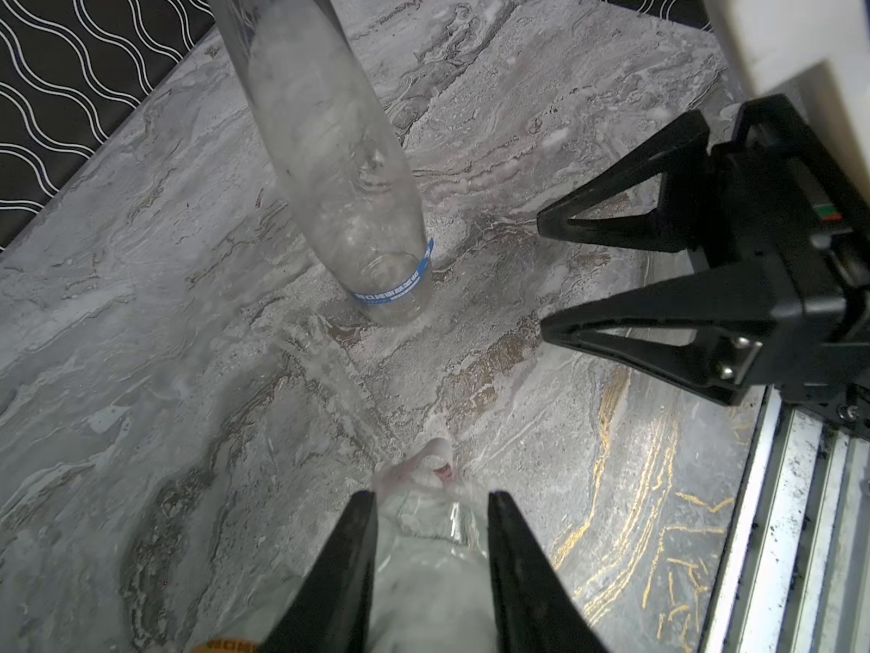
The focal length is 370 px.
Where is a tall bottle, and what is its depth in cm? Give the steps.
Pixel: (338, 159)
Endpoints: (276, 173), (391, 128)
Size in the image = √((391 - 276)² + (173 - 128)²) = 123 px
Physical size ≈ 5.7 cm
Distance from the camera = focal length · physical size / size in the image = 370 · 5.7 / 123 = 17.1 cm
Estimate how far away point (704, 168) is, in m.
0.164
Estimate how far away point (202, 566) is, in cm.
28.4
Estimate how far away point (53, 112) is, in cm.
41.2
